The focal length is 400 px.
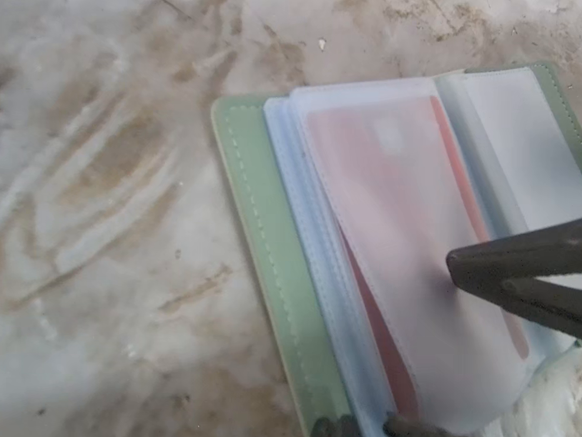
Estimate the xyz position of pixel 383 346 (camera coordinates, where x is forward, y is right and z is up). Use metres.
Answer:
(0.106, 0.026, -0.032)

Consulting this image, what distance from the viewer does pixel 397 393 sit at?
10.4 cm

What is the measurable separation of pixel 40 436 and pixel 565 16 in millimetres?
264

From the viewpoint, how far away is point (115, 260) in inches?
3.80

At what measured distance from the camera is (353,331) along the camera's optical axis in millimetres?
105

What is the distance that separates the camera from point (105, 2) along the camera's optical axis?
112 mm

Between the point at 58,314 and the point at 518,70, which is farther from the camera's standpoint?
the point at 518,70

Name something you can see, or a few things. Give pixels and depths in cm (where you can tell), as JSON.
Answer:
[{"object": "frosted clear-bluish top sleeve", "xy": [455, 372]}, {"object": "marble-look tabletop", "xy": [21, 91], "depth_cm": 10.0}]

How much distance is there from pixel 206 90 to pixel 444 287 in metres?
0.09

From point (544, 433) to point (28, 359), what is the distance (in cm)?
14.7

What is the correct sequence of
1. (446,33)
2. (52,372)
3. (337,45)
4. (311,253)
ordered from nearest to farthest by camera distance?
(52,372)
(311,253)
(337,45)
(446,33)

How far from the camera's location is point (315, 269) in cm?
10.7

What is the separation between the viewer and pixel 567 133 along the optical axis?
0.16m

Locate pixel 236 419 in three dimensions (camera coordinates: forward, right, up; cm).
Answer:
(9.6, -1.2, -4.4)

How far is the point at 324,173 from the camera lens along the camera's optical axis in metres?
0.11

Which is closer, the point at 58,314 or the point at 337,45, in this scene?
the point at 58,314

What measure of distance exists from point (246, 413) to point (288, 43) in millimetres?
102

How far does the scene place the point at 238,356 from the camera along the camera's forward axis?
9.9 centimetres
